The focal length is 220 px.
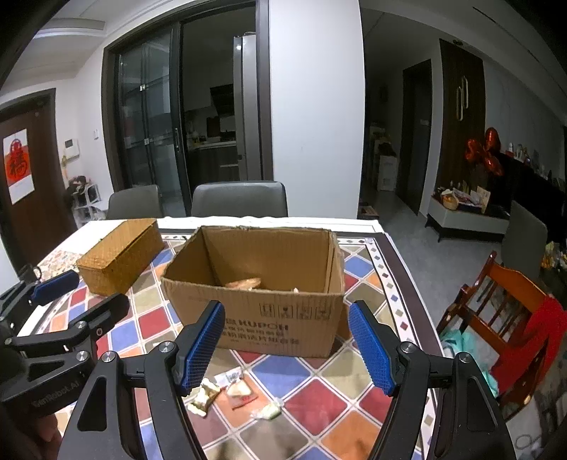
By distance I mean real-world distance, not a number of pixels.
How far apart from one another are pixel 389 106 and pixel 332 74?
9.080ft

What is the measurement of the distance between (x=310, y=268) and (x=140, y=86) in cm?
199.7

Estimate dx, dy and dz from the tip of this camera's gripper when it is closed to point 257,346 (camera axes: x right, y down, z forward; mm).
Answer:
(-45, 115, 167)

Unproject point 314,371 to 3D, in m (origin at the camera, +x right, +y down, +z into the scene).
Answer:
(0.042, 0.191, 0.284)

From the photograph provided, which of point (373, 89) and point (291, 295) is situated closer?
point (291, 295)

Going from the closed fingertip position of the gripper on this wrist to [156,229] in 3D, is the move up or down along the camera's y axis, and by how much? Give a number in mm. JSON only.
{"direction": "up", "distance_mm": 77}

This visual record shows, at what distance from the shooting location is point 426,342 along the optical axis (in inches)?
11.73

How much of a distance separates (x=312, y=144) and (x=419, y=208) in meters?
1.928

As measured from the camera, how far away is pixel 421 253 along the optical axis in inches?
69.79

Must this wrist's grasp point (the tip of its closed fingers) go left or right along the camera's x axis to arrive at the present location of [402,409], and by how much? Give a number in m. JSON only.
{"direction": "right", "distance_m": 0.035}

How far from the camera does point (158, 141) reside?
1428mm

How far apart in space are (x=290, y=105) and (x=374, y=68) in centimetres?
306.6

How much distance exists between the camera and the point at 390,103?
2860 mm

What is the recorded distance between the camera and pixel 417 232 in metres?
2.111

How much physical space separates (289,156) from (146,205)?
905 mm

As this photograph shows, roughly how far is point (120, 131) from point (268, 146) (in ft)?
4.751

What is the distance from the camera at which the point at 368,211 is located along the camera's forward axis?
6.377ft

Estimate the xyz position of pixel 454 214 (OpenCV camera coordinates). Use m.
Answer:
(1.667, -0.294, 1.699)

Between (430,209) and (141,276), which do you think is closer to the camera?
(141,276)

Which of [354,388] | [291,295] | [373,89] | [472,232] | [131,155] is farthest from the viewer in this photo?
[373,89]

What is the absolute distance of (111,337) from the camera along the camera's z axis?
0.302 meters

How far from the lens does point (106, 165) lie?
4.647ft

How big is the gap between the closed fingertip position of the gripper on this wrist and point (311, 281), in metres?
0.274

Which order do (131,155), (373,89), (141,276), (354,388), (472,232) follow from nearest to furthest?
(354,388), (141,276), (131,155), (472,232), (373,89)

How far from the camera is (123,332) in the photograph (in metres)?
0.321

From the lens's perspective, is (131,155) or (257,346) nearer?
(257,346)

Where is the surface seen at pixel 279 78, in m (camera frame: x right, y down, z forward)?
(-0.044, -1.013, 1.060)
